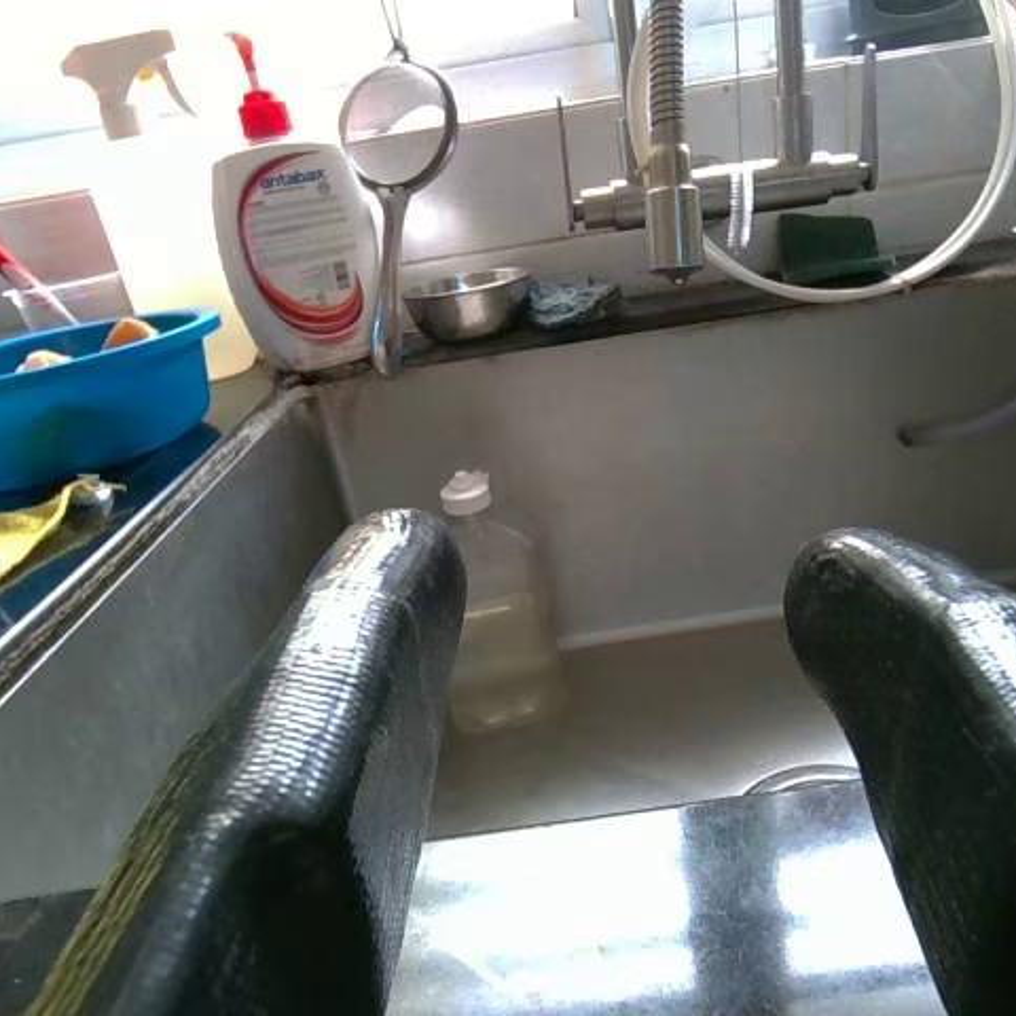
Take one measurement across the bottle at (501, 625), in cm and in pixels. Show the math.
Real size ~ 13.6 cm
Endpoints: (497, 518), (506, 727)
Size in the image = sqrt((506 - 497)**2 + (727 - 518)**2) = 209 px
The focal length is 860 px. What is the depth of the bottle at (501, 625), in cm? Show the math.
Distance from the camera = focal length * real size / size in the image = 860 * 13.6 / 209 = 56.0 cm
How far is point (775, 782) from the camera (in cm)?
47.5
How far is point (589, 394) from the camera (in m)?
0.547
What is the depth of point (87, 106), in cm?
52.1
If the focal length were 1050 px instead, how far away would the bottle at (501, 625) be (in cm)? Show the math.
Distance from the camera = focal length * real size / size in the image = 1050 * 13.6 / 209 = 68.3 cm
